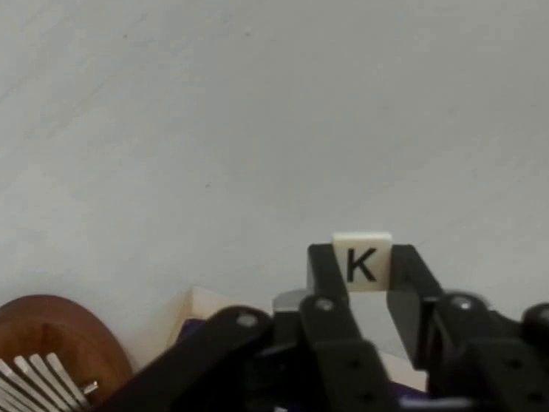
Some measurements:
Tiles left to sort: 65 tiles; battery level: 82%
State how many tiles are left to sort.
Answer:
65 tiles
Work out which of the tabletop at [205, 107] and point [404, 274] is closer to the camera.
Answer:
point [404, 274]
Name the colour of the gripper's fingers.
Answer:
Black
How far into the scene is point [412, 288], counting from the camera? Measure in metres. Leave out the unit.
Answer:
0.143
how far away is the kalimba at [86, 330] from the camera in this shot
Measure in metres. Leave out the unit.
Answer:
0.194
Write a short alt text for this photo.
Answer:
A black gripper holds a small lettered tile above a pale surface, with a round wooden object in the corner.
Where along the depth axis is point [245, 249], counting from the camera? Measure in metres. Leave out the unit.
Answer:
0.202
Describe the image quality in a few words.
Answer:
Soft and slightly blurry
